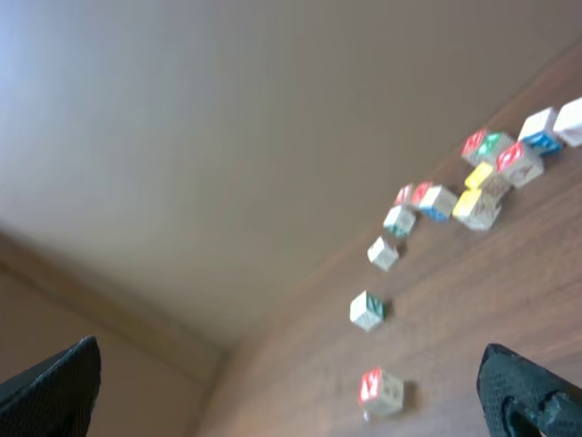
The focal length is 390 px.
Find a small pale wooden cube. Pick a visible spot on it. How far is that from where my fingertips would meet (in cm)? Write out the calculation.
Where the fingertips would meet: at (289, 361), depth: about 9.5 cm
Small pale wooden cube: at (520, 164), depth: about 38.7 cm
Ahead = object depth - fingertip depth = 38.7 - 9.5 = 29.2 cm
Right of the fingertips: about 22.9 cm
Down from the fingertips: about -8.7 cm
Total distance = sqrt(ahead^2 + right^2 + down^2) = sqrt(29.2^2 + 22.9^2 + (-8.7)^2) = 38.1 cm
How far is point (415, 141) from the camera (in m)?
0.606
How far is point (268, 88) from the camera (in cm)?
61.1
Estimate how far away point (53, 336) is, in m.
0.932
